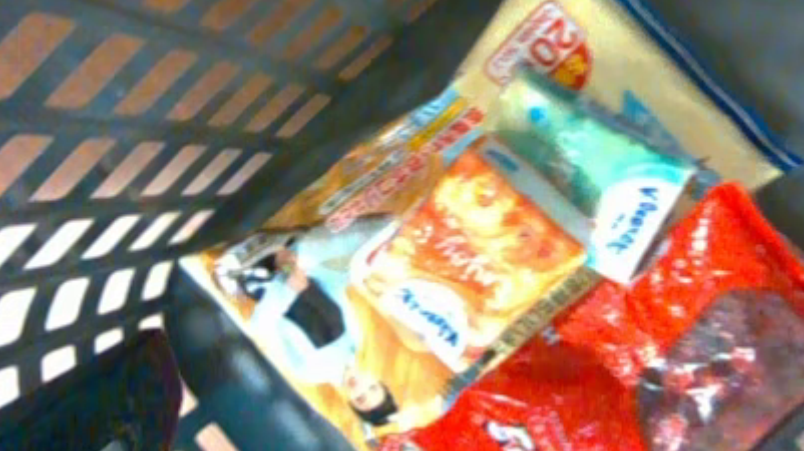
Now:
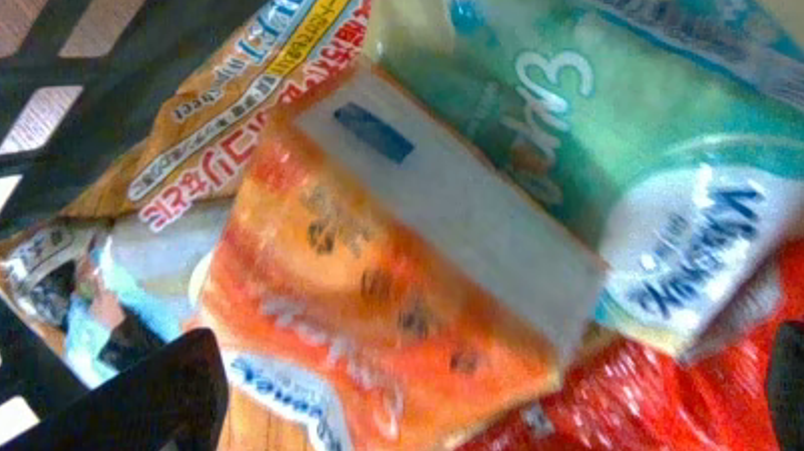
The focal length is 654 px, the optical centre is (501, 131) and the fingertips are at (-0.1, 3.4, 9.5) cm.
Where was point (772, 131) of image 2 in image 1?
[662, 163]
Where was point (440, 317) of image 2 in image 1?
[537, 230]
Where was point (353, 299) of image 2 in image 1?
[497, 227]
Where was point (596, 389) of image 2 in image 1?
[584, 313]
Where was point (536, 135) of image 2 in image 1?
[563, 168]
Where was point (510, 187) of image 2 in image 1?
[554, 188]
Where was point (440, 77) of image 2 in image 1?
[522, 142]
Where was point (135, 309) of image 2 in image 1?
[316, 279]
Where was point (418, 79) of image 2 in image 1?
[512, 142]
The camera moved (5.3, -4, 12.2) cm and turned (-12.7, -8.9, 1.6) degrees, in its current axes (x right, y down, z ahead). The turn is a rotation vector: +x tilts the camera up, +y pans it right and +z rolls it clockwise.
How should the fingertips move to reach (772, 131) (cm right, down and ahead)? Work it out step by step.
In image 1: (662, 163)
Lens distortion: small
Corrected for the turn = (662, 163) rotated by (12.7, 8.9, -1.6) degrees = (778, 8)
Parallax in y = 8 − 131 = -123 px
Pixels from centre = 8 − 131 = -123 px
Depth = (focal length × move down − pixels from centre × move ahead) / parallax = (654 × (-4) − (-123) × 12.2) / (-123) = (-2616 − (-1500.6)) / (-123) = -1115.4 / (-123) = 9.1 cm
Right of the camera = (x − centre x) × depth / focal length = (772 − 501) × 9.1 / 654 = 3.8 cm
Down from the camera = (y − centre y) × depth / focal length = (131 − 131) × 9.1 / 654 = 0.0 cm
From the fingertips = (right, down, depth) − fingertips = (3.8, 0.0, 9.1) − (-0.1, 3.4, 9.5) = (3.9, -3.4, -0.4) cm
Would closing now pinch that exact spot? no
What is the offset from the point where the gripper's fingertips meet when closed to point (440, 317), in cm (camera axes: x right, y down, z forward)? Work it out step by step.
In image 1: (537, 230)
Lens distortion: small
Corrected for the turn = (537, 230) rotated by (12.7, 8.9, -1.6) degrees = (641, 82)
Parallax in y = 82 − 317 = -235 px
Pixels from centre = 82 − 131 = -49 px
Depth = (focal length × move down − pixels from centre × move ahead) / parallax = (654 × (-4) − (-49) × 12.2) / (-235) = (-2616 − (-597.8)) / (-235) = -2018.2 / (-235) = 8.6 cm
Right of the camera = (x − centre x) × depth / focal length = (440 − 501) × 8.6 / 654 = -0.8 cm
Down from the camera = (y − centre y) × depth / focal length = (317 − 131) × 8.6 / 654 = 2.4 cm
From the fingertips = (right, down, depth) − fingertips = (-0.8, 2.4, 8.6) − (-0.1, 3.4, 9.5) = (-0.7, -1.0, -0.9) cm
Would closing now pinch that exact spot? maybe
